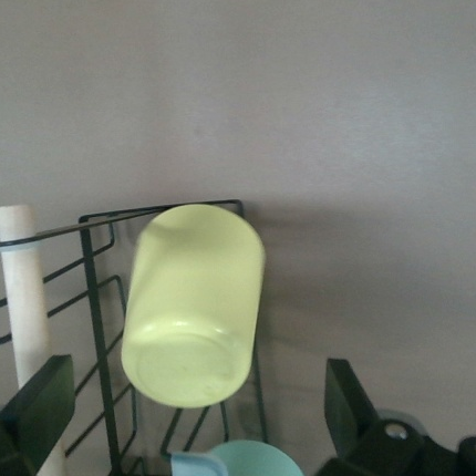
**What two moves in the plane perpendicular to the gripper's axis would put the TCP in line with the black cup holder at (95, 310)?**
98mm to the left / 41mm down

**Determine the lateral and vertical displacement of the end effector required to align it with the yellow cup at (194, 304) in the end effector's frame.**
5mm to the left / 17mm up

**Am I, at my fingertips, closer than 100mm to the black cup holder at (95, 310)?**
no

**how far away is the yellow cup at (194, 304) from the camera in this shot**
184mm

